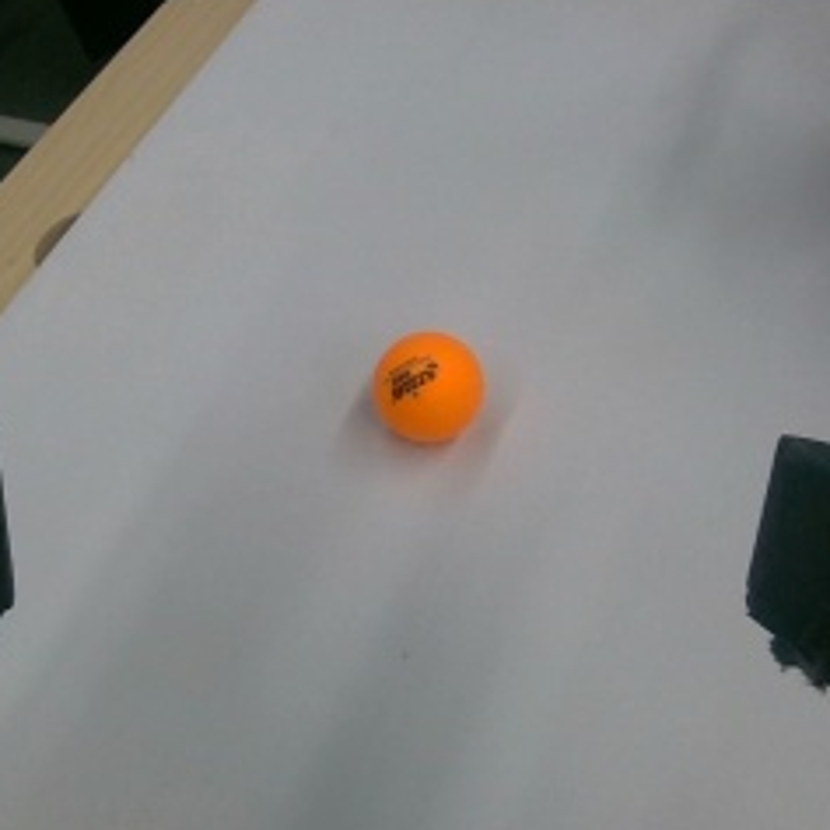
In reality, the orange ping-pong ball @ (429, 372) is 4 centimeters wide.
